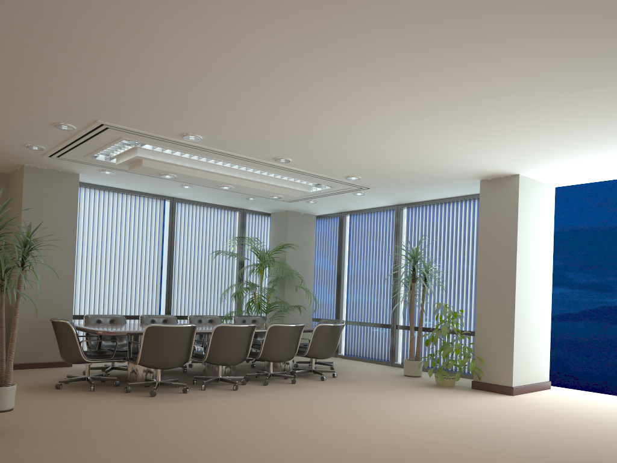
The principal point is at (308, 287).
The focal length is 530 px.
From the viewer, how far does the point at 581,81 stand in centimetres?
423

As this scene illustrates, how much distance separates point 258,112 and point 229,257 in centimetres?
530

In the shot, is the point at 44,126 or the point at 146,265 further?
the point at 146,265

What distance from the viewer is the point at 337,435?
15.7 feet

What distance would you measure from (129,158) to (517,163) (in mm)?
5002

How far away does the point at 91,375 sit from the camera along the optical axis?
6.79m

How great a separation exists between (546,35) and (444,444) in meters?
3.27

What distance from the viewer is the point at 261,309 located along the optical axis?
413 inches

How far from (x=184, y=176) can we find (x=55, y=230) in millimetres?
2358

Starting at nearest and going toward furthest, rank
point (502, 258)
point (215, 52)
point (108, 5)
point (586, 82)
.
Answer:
point (108, 5) < point (215, 52) < point (586, 82) < point (502, 258)

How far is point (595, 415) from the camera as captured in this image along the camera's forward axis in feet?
20.1

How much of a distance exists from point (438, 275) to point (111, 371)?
5662 mm

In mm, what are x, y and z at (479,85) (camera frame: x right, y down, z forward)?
(1415, -1674, 4402)

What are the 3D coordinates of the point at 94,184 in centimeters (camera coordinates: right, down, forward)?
(-370, -178, 918)

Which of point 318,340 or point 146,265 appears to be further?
point 146,265

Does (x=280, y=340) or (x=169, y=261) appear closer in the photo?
(x=280, y=340)

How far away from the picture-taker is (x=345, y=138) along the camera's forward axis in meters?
5.99

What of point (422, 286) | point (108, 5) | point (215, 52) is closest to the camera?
point (108, 5)

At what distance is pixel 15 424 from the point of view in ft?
15.6

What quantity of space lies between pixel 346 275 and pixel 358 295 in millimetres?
591

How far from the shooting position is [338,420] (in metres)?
5.39

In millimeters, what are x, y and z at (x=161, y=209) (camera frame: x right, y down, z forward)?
(-2794, -1495, 10117)

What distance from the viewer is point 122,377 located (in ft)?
24.8
